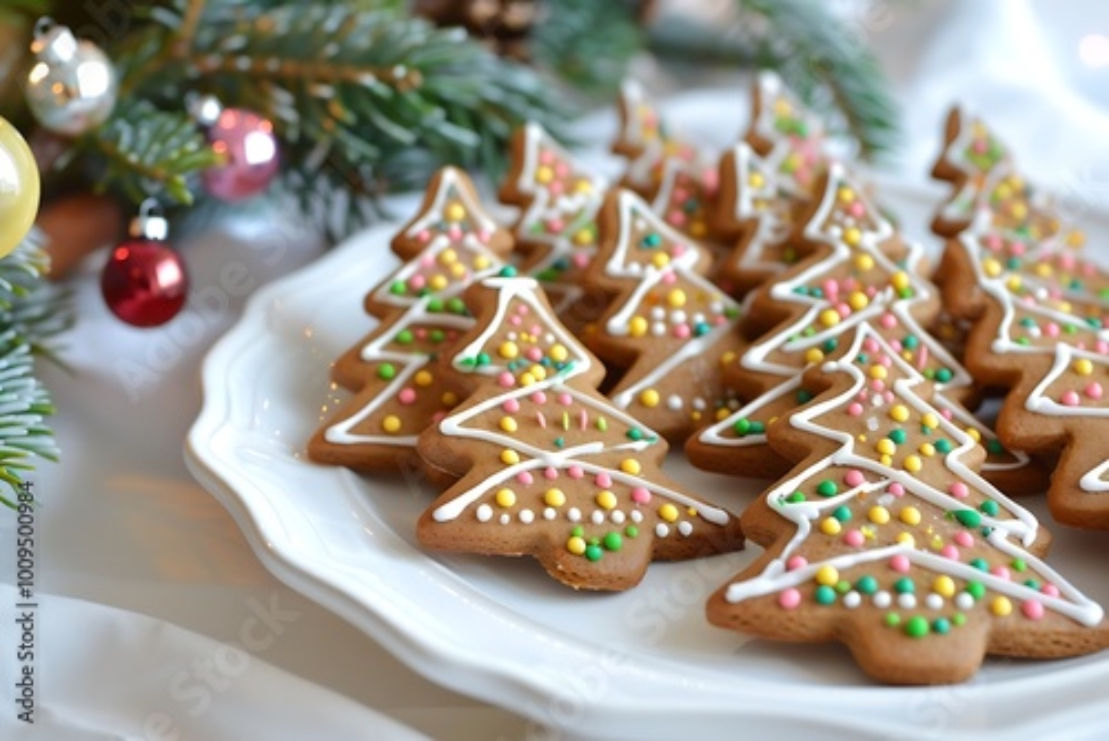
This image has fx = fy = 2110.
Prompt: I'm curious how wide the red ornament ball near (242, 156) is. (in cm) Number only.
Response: 2.6

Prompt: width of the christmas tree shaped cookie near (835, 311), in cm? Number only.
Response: 7.6

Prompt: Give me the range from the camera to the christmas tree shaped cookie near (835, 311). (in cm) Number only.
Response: 56.7

